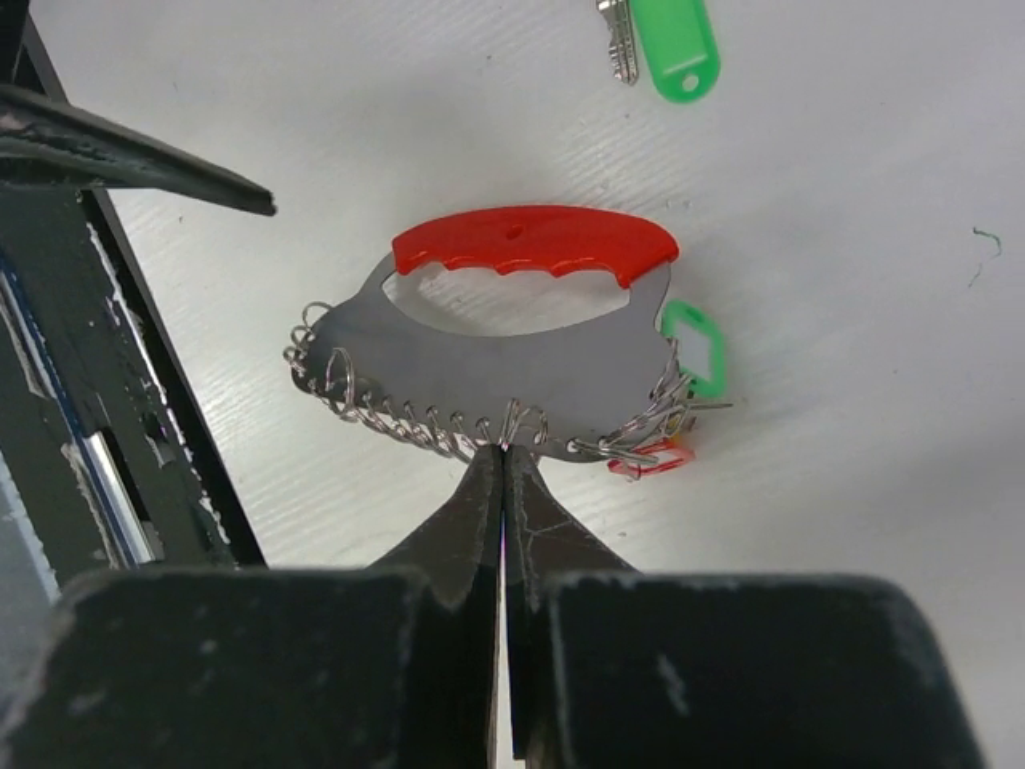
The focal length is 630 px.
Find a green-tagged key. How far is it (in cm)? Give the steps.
Location: (675, 28)
Edges: (646, 55), (712, 35)
Apparent size = √((712 - 646)² + (55 - 35)²) = 69 px
Real size ≈ 2.2 cm
Depth = focal length · real size / apparent size = 630 · 2.2 / 69 = 20.1 cm
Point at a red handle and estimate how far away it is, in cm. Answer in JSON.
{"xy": [556, 239], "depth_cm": 20.0}
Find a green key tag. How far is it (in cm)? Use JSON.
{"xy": [684, 324], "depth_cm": 20.4}
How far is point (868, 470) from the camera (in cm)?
20.4
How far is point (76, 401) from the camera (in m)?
0.308
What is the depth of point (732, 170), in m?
0.208
